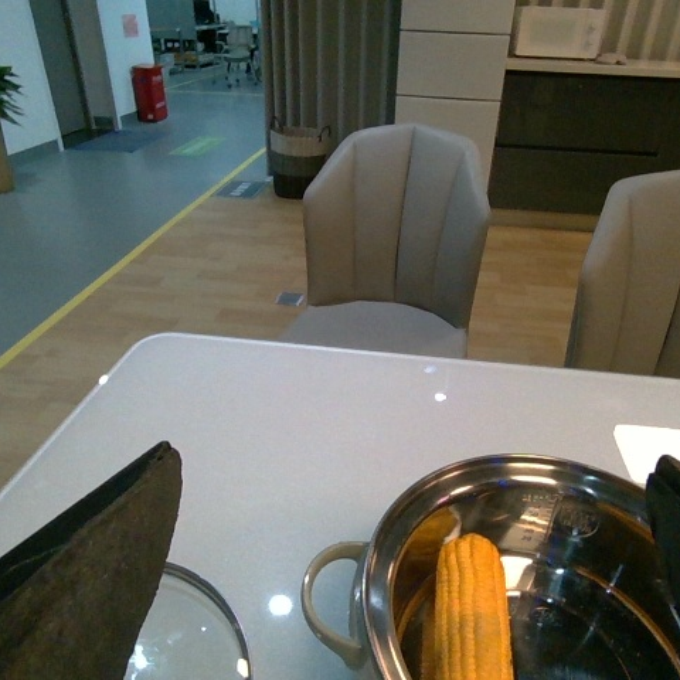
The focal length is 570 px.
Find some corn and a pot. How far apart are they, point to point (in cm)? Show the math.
Corn: at (472, 636), depth ≈ 32.9 cm
Pot: at (592, 615), depth ≈ 40.4 cm
Gap in the image plane ≈ 10.4 cm
Depth gap = 40.4 - 32.9 = 7.5 cm
Straight-line distance = √(gap in the image plane² + depth gap²) = √(10.4² + 7.5²) = 12.8 cm
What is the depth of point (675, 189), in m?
1.099
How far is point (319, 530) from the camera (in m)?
0.542
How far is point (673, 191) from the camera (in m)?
1.099
